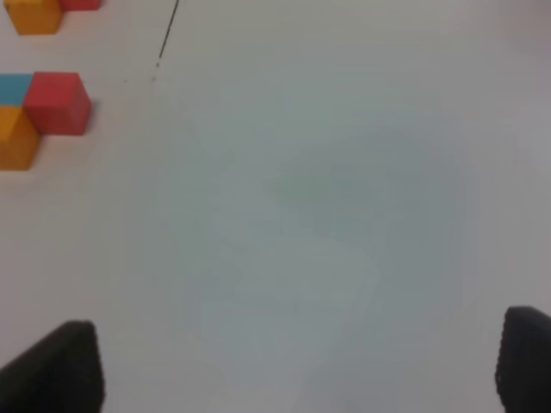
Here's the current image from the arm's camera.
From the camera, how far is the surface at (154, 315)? 36.3 cm
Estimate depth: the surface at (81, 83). 45.1 cm
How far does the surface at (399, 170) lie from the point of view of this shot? 44.5 cm
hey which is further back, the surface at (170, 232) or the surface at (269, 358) the surface at (170, 232)
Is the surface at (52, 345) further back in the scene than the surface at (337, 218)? nope
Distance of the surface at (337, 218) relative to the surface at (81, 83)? 24.6 cm
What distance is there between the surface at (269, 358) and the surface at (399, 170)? 19.6 cm
